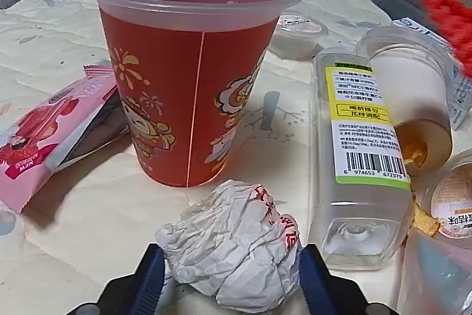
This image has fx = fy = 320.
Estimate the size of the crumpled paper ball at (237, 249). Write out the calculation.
True size ~ 4.4 cm
Edge pixels: (195, 290), (278, 211)
Apparent size = sqrt((278 - 195)**2 + (290 - 211)**2) = 115 px
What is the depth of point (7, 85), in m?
0.24
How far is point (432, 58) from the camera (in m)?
0.20
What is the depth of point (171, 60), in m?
0.11
